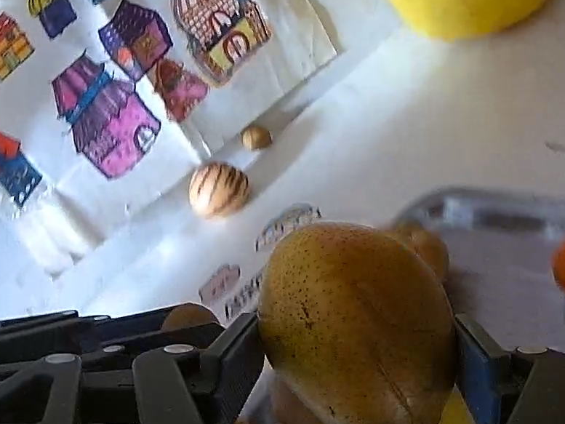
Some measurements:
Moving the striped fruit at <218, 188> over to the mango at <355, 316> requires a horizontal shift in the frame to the right.
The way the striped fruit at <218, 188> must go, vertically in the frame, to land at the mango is down.
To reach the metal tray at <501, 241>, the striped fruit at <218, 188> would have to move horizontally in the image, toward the right.
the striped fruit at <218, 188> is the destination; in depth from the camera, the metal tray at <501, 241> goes farther
